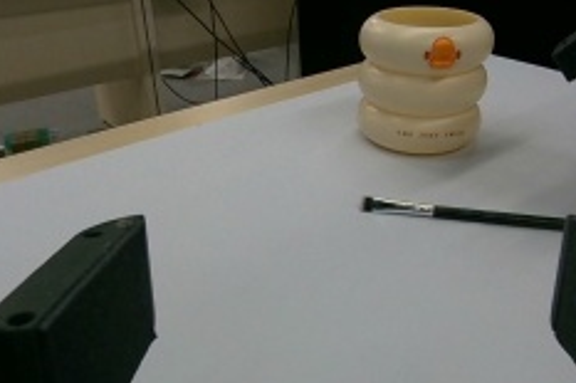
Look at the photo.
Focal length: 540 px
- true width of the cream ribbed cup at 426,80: 9.7 cm
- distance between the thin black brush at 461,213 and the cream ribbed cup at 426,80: 10.8 cm
